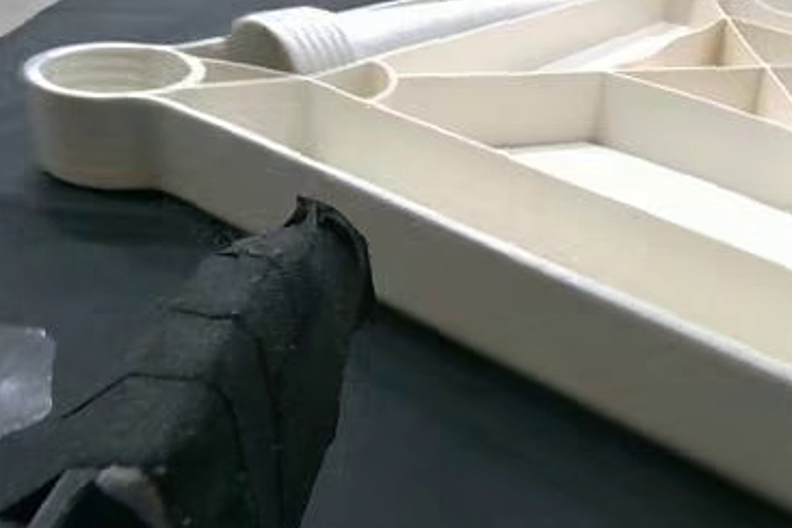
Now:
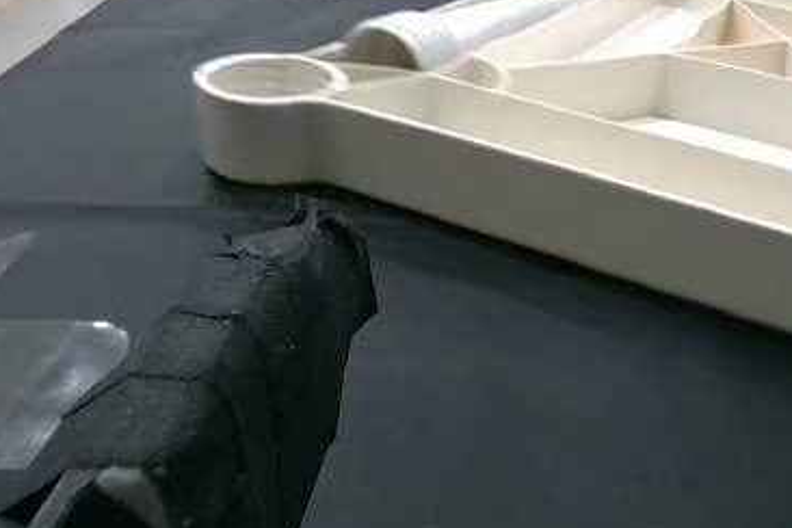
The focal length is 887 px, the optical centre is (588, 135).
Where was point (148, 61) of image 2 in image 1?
hidden
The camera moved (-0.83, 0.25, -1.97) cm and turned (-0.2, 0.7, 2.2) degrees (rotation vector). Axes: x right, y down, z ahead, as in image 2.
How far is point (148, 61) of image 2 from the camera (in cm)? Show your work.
Same point in image 1: hidden, so can't triangulate
Estimated depth ≈ 43.6 cm
